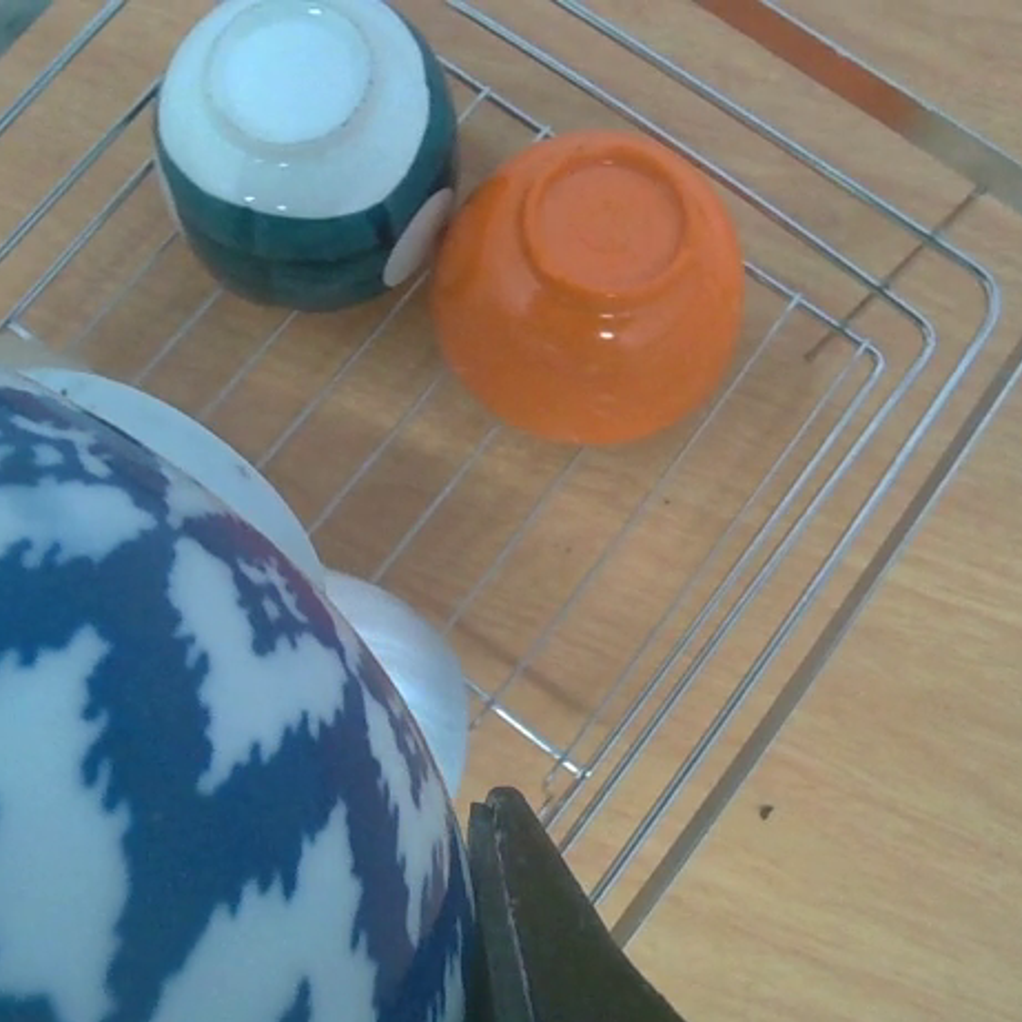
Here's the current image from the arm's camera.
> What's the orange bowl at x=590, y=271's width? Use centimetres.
roughly 10.8 centimetres
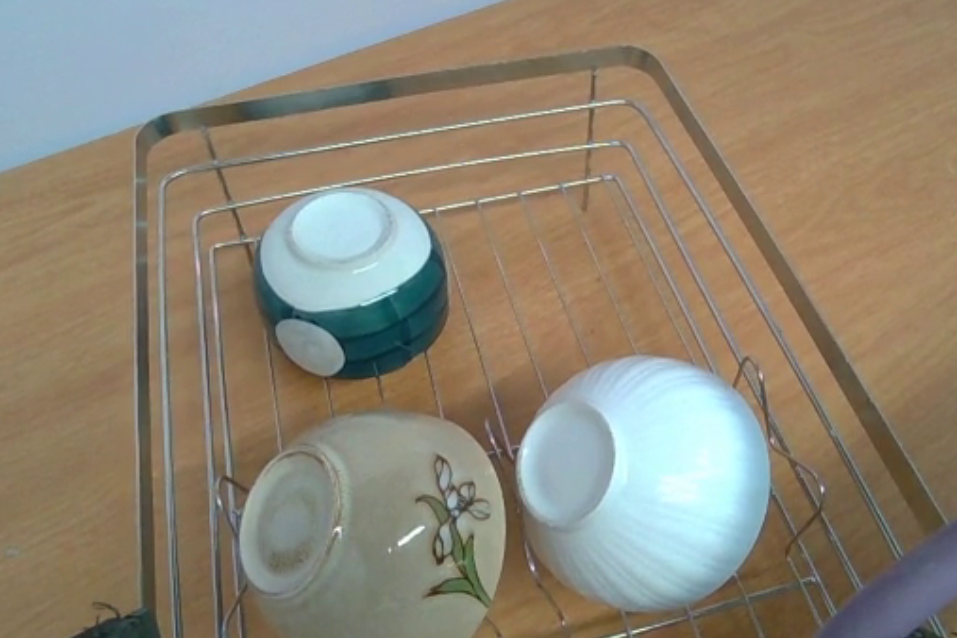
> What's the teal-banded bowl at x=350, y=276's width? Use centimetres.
roughly 10.4 centimetres
